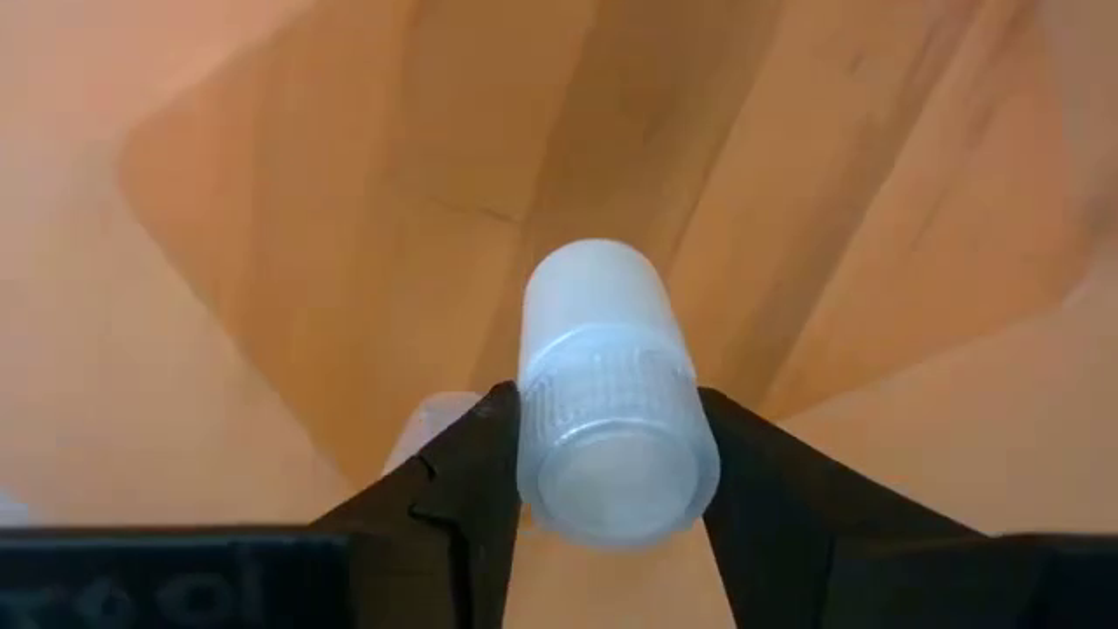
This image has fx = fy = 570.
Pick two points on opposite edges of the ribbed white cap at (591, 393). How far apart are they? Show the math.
Actual size ≈ 3.2 cm
Edges: (519, 393), (697, 393)
Size in the image = 697 − 519 = 178 px
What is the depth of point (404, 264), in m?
0.167
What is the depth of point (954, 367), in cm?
17.2
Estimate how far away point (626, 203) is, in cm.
16.0
